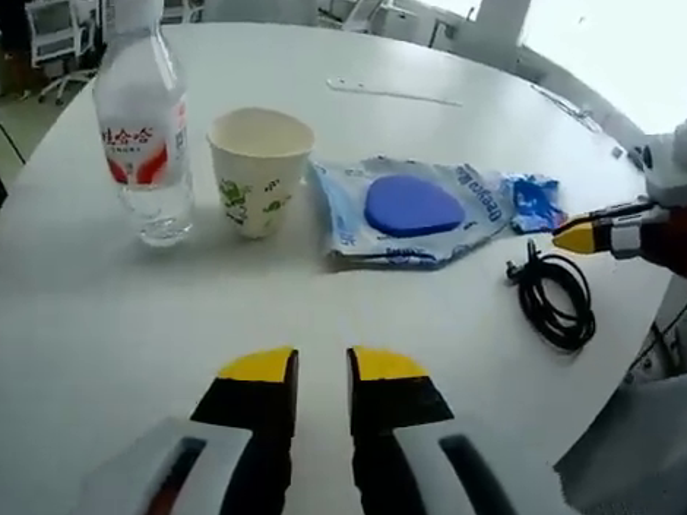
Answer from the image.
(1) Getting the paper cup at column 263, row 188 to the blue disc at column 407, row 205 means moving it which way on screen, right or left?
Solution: Right
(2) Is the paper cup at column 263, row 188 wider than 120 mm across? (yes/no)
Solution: No
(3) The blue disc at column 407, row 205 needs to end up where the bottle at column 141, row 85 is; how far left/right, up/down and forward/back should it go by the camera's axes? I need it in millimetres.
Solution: Left: 173 mm, up: 59 mm and back: 149 mm
